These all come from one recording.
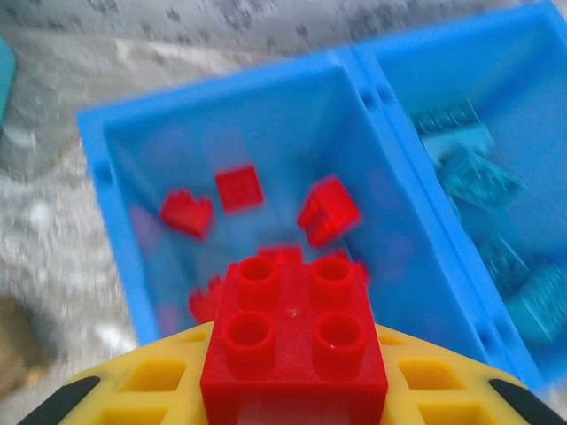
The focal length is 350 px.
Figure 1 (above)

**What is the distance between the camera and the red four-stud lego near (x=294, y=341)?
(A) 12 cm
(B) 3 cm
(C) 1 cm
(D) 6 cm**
D

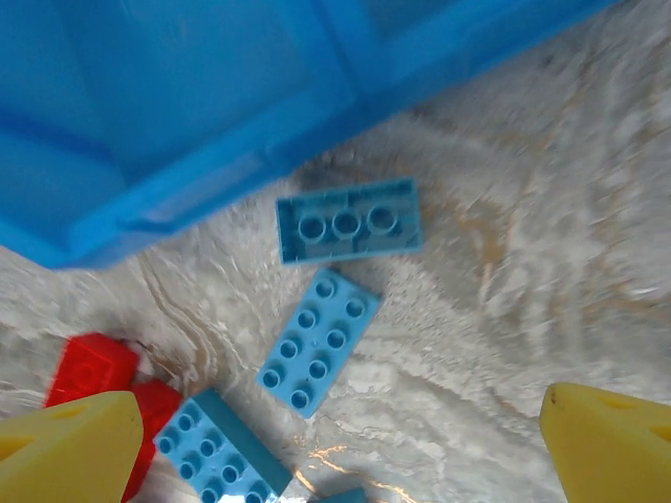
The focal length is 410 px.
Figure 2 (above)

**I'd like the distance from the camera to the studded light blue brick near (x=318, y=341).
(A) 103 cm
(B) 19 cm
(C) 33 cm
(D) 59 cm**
B

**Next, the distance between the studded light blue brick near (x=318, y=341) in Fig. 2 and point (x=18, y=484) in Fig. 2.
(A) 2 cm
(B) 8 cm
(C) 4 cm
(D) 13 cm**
D

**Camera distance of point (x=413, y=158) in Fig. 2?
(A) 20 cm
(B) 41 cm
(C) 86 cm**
A

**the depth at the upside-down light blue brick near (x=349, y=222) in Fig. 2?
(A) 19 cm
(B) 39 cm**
A

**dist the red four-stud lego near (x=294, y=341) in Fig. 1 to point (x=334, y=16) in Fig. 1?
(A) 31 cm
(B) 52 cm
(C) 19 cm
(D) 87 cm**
A

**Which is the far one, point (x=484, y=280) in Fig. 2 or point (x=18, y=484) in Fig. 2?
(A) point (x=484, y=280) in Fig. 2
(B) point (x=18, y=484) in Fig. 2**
A

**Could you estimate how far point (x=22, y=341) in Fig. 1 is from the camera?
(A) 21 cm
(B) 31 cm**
A

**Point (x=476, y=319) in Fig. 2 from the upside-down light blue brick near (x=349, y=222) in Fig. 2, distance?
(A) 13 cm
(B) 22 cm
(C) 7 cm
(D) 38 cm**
C

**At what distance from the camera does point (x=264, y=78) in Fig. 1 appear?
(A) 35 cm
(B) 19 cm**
B

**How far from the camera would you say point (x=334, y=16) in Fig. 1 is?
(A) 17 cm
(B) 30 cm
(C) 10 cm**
B

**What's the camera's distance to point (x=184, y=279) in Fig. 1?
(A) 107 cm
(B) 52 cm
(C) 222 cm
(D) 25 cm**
D

